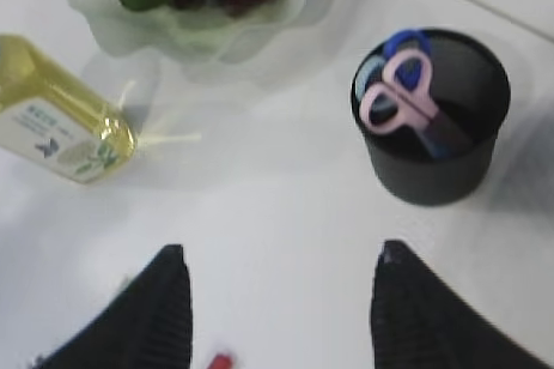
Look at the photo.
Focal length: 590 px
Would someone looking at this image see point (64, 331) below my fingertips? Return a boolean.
true
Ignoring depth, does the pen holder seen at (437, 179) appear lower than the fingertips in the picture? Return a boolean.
false
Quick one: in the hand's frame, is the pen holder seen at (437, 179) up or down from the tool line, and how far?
down by 8.5 centimetres
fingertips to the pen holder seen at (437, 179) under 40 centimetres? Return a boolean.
true
